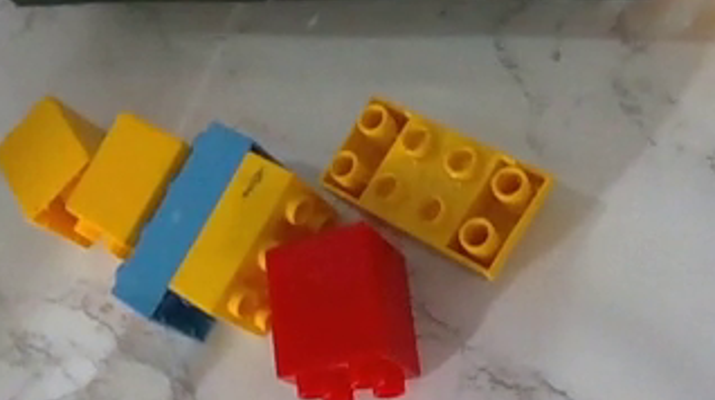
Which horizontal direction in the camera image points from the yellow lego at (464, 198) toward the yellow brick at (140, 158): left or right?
Left
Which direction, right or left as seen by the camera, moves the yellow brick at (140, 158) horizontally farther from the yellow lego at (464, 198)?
Left
